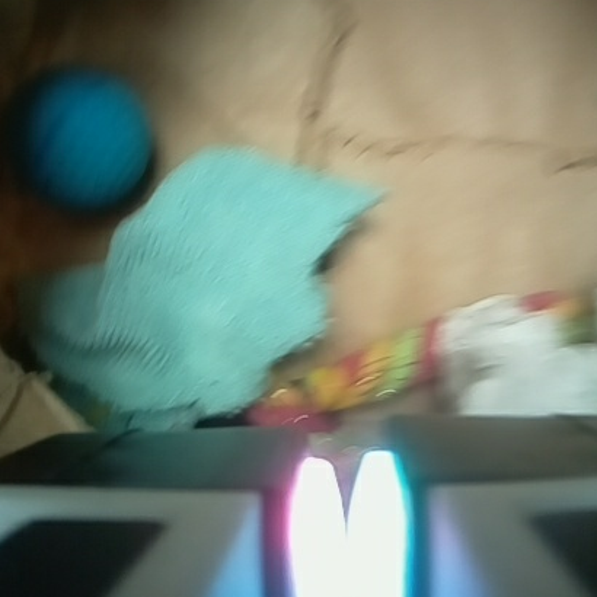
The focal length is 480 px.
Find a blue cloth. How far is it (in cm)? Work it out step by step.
Position in the image: (240, 258)
Edge pixels: (77, 390), (347, 184)
Apparent size = √((347 − 77)² + (390 − 184)²) = 340 px
Actual size ≈ 10.4 cm
Distance = focal length × actual size ÷ apparent size = 480 × 10.4 ÷ 340 = 14.7 cm
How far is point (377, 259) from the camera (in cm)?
14.7
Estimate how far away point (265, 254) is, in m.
0.144
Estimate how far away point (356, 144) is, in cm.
14.7
